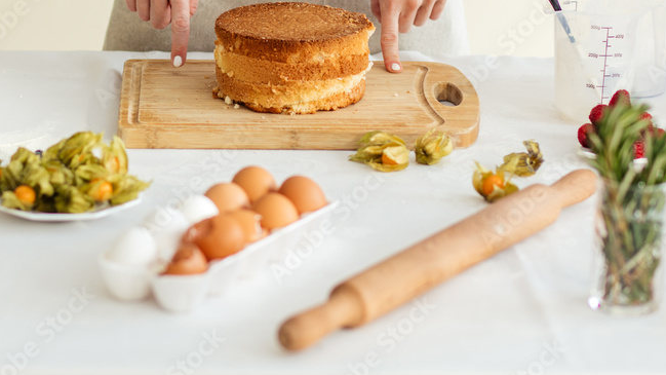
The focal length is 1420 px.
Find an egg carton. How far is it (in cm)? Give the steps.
Position in the image: (216, 272)
Edge pixels: (115, 297), (337, 204)
Size in the image = √((337 - 115)² + (297 - 204)²) = 241 px
Real size ≈ 18.2 cm
Depth = focal length × real size / size in the image = 1420 × 18.2 / 241 = 107.2 cm
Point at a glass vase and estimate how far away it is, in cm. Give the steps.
Position in the image: (628, 249)
Edge pixels: (623, 315), (632, 184)
Size in the image = √((632 - 623)² + (315 - 184)²) = 131 px
Real size ≈ 9.8 cm
Depth = focal length × real size / size in the image = 1420 × 9.8 / 131 = 106.2 cm
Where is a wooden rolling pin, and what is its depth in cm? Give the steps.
Position in the image: (435, 259)
Edge pixels: (278, 339), (592, 176)
Size in the image = √((592 - 278)² + (339 - 176)²) = 354 px
Real size ≈ 27.4 cm
Depth = focal length × real size / size in the image = 1420 × 27.4 / 354 = 109.9 cm
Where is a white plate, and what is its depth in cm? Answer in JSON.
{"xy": [60, 216], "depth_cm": 118.5}
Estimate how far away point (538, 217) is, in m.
1.187
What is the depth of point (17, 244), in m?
1.171
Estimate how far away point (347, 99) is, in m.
1.505
